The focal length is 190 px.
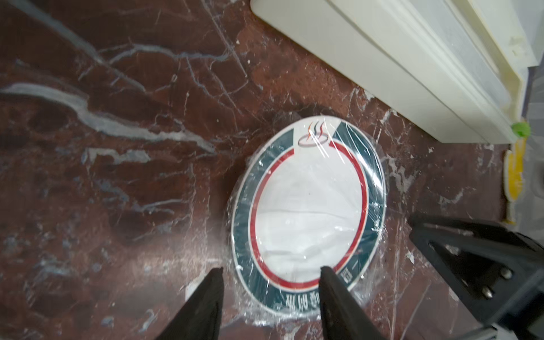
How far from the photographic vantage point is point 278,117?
17.8 cm

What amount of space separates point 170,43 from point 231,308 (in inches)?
8.17

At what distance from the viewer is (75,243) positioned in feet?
0.395

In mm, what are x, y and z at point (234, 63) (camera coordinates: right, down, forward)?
(-31, -81, 155)

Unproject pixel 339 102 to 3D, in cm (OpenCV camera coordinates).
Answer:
(7.4, -6.9, 21.0)

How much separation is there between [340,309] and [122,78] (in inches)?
6.66

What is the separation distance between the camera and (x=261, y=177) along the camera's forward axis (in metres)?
0.161

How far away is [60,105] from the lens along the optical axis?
112 millimetres

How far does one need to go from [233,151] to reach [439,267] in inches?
8.56

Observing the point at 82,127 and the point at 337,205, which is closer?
the point at 82,127

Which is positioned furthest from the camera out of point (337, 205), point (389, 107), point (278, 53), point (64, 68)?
point (389, 107)

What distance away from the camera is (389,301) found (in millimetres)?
280

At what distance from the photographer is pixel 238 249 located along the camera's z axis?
151 mm

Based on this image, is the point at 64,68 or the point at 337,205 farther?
the point at 337,205

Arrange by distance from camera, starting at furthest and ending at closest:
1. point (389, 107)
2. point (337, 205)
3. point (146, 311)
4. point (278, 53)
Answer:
point (389, 107), point (337, 205), point (278, 53), point (146, 311)

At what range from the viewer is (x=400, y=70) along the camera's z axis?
171 mm

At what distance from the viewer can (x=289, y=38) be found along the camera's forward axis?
0.176 metres

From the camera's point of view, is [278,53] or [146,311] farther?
[278,53]

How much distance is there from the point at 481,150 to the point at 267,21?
0.482 metres

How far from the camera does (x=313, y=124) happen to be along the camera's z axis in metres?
0.173

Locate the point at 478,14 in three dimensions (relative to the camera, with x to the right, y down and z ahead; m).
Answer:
(0.192, -0.135, 0.178)

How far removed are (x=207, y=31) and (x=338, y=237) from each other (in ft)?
0.726

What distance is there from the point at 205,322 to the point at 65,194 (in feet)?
0.382
